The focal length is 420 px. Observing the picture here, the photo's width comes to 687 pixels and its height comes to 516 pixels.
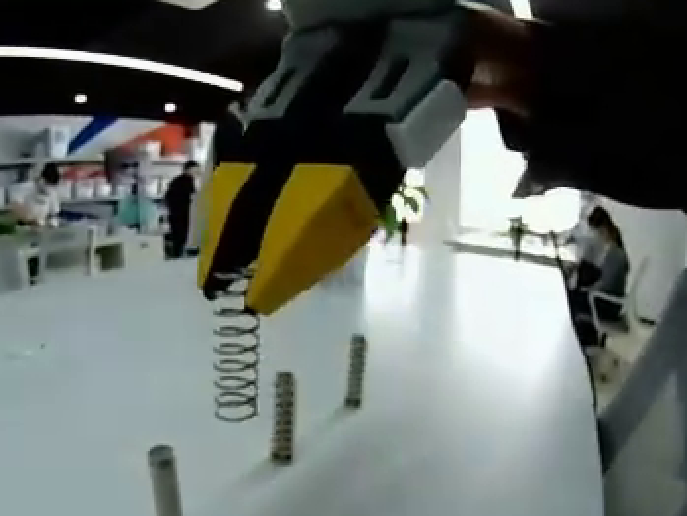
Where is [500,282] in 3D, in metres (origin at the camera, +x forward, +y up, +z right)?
(1.143, -0.051, 0.454)

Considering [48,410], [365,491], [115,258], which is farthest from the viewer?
[115,258]

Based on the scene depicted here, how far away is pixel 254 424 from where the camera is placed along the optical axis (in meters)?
0.28

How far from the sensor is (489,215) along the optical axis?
4.44m

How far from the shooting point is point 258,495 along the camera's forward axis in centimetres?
20.0

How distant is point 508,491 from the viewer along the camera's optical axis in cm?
21.5

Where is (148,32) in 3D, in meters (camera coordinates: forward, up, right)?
(3.355, 2.338, -1.723)

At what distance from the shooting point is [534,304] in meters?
0.87

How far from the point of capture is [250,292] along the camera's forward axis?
0.12m

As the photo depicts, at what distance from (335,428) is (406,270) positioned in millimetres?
944

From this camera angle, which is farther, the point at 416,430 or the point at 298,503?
the point at 416,430

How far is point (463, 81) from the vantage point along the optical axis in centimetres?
13.7

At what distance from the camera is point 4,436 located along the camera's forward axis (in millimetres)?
215

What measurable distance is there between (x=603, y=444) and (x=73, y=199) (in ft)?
14.48

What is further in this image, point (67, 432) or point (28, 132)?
point (28, 132)

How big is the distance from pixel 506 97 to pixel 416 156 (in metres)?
0.14

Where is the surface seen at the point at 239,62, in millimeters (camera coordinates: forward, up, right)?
(4308, 2296, -1061)

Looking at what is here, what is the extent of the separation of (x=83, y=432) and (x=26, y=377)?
16.0cm

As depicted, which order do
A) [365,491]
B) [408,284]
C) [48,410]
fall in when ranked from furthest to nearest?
[408,284], [48,410], [365,491]

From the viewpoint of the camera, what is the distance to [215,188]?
14.3 centimetres

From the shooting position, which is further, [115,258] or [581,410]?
[115,258]

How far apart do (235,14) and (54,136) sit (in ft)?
7.89

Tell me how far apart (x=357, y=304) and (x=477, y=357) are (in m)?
0.29
